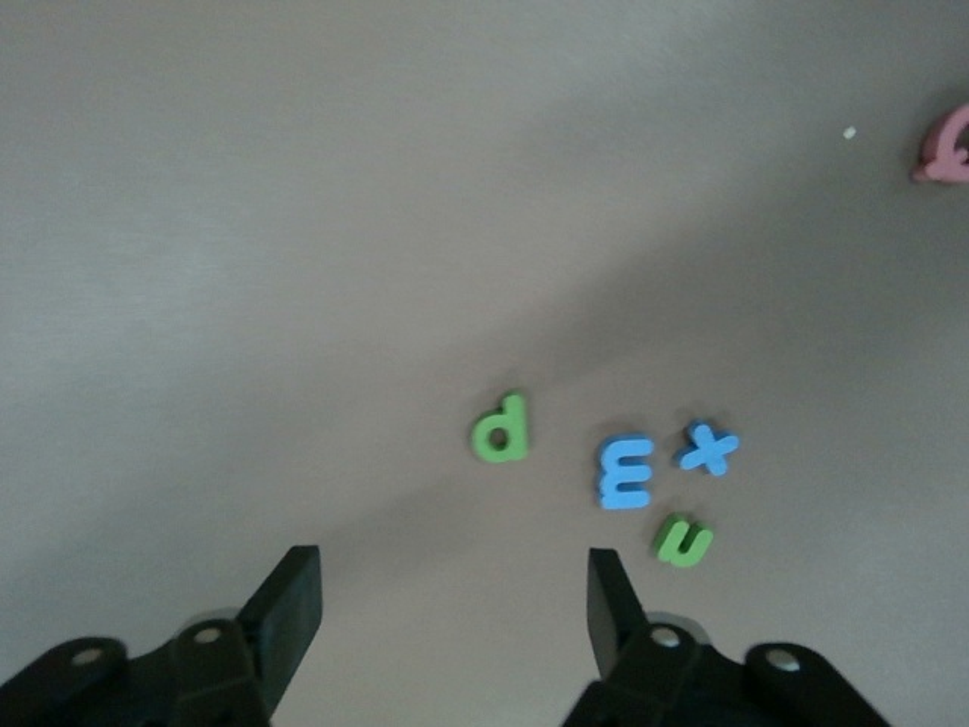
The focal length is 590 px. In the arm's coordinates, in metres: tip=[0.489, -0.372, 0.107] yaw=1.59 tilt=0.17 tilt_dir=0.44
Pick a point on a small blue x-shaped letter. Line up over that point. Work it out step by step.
Small blue x-shaped letter: at (712, 447)
Spot straight below the gripper: (449, 440)
Error right in the picture ≈ 0.127 m
Error up in the picture ≈ -0.007 m
Picture right, in the arm's axes = (cos(yaw), sin(yaw)) = (cos(1.59), sin(1.59)) = (-0.019, 1.000)
Picture up, in the arm's axes = (-sin(yaw), cos(yaw)) = (-1.000, -0.019)
Move = error right · picture right + error up · picture up = 0.127 · (-0.019, 1.000) + (-0.007) · (-1.000, -0.019) = (0.005, 0.127) m
Goal = tip + move = (0.489, -0.372) + (0.005, 0.127) = (0.494, -0.245) m
Length of the move = √(0.005² + 0.127²) = 0.127 m
Lined up before the move (within 0.02 m)? 0.127 ≥ 0.02, so no
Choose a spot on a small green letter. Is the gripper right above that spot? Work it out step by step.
Small green letter: at (506, 424)
Spot straight below the gripper: (449, 440)
Error right in the picture ≈ 0.026 m
Error up in the picture ≈ 0.008 m
Picture right, in the arm's axes = (cos(yaw), sin(yaw)) = (cos(1.59), sin(1.59)) = (-0.019, 1.000)
Picture up, in the arm's axes = (-sin(yaw), cos(yaw)) = (-1.000, -0.019)
Move = error right · picture right + error up · picture up = 0.026 · (-0.019, 1.000) + 0.008 · (-1.000, -0.019) = (-0.008, 0.026) m
Goal = tip + move = (0.489, -0.372) + (-0.008, 0.026) = (0.481, -0.346) m
Length of the move = √((-0.008)² + 0.026²) = 0.027 m
Lined up (within 0.02 m)? 0.027 ≥ 0.02, so no
